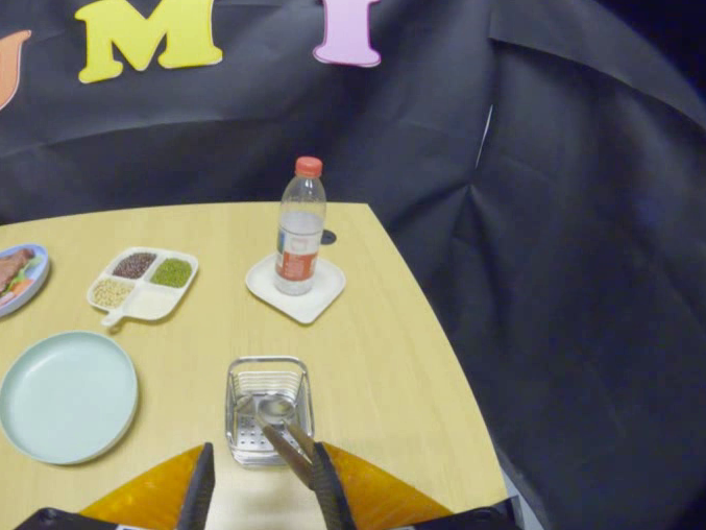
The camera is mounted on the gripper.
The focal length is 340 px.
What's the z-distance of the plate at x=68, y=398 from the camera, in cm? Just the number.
26.1
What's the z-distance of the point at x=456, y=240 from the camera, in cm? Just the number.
98.7
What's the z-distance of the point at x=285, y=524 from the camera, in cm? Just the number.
21.7
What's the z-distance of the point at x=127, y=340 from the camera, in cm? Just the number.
36.6
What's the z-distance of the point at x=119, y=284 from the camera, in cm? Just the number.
42.7
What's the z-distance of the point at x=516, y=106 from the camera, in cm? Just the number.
66.7
